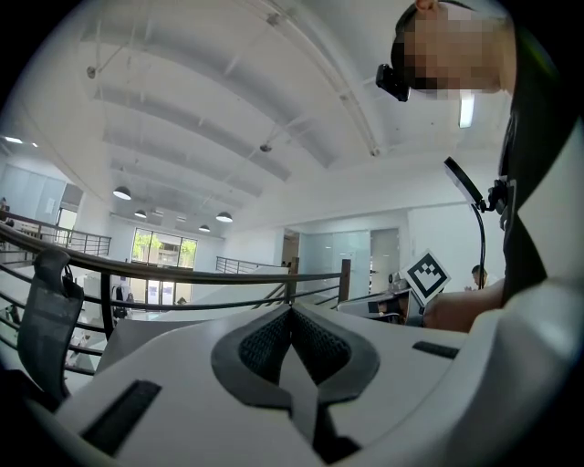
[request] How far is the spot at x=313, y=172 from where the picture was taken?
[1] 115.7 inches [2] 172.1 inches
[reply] 1
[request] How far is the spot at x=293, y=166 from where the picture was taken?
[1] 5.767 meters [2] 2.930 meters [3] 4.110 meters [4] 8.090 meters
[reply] 2
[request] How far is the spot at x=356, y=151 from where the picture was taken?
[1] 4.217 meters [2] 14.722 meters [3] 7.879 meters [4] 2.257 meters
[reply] 4
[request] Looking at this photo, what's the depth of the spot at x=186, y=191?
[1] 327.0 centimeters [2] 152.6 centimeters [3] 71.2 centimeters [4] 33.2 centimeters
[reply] 1
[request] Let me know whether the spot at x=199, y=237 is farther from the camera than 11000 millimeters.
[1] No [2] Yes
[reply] 1
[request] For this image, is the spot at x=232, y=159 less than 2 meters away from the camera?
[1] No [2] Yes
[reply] 1
